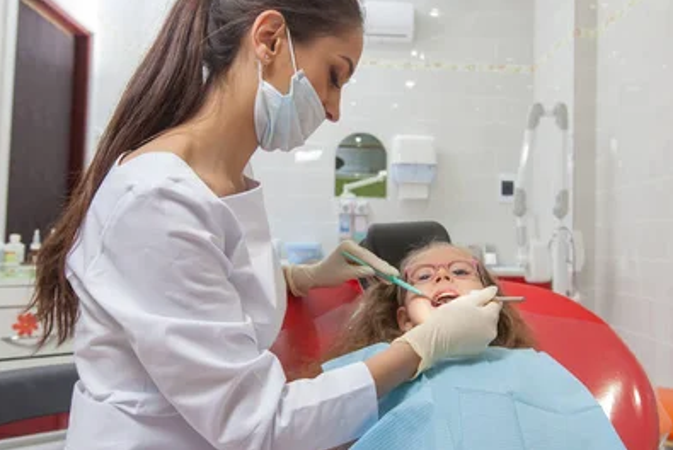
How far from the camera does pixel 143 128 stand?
1.06m

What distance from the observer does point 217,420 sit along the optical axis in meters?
0.86

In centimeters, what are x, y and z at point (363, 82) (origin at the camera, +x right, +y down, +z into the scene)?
(18, -94, 420)

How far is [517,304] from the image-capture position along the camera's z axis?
1517 mm

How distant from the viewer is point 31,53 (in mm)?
3152

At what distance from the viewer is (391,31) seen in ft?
13.4

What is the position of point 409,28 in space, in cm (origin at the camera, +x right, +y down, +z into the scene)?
(47, -126, 409)

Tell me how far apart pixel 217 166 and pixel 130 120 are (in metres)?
0.16

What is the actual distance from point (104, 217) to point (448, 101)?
11.6ft

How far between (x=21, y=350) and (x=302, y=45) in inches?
67.0

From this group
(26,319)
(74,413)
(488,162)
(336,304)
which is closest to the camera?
(74,413)

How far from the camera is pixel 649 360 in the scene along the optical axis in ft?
9.60

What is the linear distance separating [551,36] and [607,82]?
667mm

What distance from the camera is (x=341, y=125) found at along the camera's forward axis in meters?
4.20

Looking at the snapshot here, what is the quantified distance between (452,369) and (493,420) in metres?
0.13

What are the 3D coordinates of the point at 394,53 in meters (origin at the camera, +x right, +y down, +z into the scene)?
(0.38, -1.13, 4.20)

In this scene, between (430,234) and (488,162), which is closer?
(430,234)

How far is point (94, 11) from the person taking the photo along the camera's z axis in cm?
364

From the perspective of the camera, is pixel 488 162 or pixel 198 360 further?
pixel 488 162

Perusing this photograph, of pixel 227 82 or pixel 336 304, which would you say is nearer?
pixel 227 82

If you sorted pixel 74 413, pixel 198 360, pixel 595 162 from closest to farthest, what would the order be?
pixel 198 360
pixel 74 413
pixel 595 162

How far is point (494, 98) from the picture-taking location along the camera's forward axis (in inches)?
165

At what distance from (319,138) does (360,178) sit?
0.37 metres
